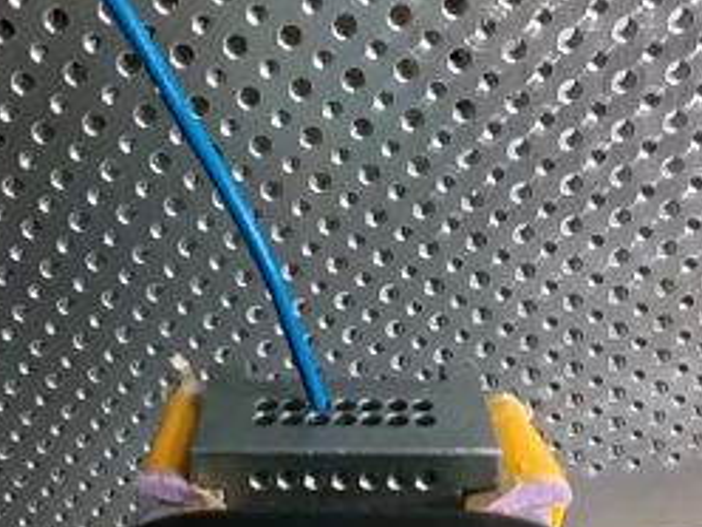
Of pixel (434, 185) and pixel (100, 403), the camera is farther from pixel (100, 403).
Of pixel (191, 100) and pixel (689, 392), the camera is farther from pixel (689, 392).
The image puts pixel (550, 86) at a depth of 32.6 centimetres.
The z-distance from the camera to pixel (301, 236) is 35.7 centimetres.
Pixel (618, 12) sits 31.3 centimetres from the camera.
